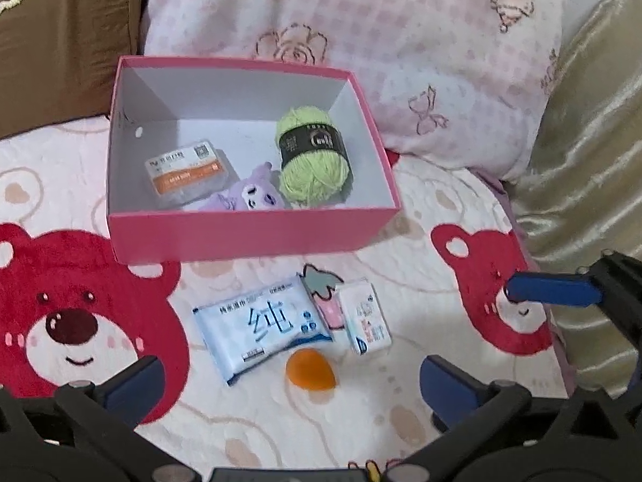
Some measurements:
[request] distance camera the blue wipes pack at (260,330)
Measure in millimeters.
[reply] 391 millimeters
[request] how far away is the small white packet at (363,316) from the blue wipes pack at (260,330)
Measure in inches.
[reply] 4.6 inches
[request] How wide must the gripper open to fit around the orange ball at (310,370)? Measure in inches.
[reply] 1.7 inches
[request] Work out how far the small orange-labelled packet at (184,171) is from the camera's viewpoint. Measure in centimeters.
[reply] 42.2 centimeters
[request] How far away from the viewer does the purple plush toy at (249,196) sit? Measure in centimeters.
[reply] 43.0 centimeters
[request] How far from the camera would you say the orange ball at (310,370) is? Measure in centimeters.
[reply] 38.1 centimeters
